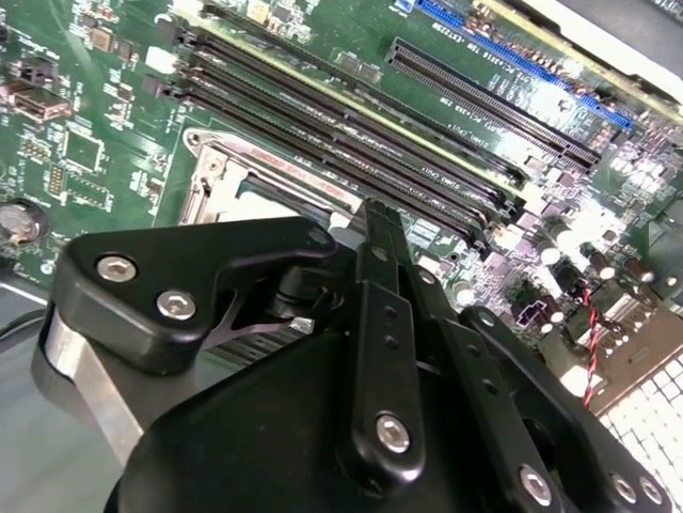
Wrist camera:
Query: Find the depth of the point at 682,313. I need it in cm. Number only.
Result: 16.9
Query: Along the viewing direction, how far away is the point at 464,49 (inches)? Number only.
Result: 6.0
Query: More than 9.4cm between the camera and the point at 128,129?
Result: Yes.
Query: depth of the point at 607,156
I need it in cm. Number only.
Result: 16.6
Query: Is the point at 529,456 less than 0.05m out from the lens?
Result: No.
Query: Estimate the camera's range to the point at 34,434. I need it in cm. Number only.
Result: 17.5
